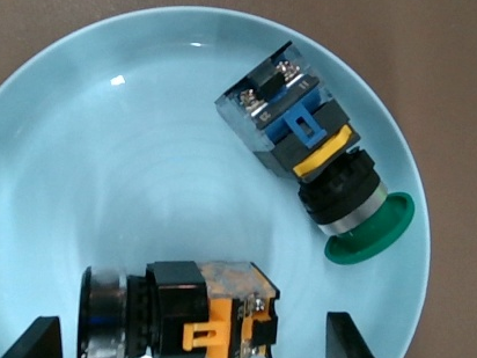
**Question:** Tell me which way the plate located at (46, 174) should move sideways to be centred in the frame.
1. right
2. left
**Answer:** 1.

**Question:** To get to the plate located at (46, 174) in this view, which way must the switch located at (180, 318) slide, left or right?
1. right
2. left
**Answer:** 2.

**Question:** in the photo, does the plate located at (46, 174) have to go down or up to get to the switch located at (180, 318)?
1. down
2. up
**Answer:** 1.

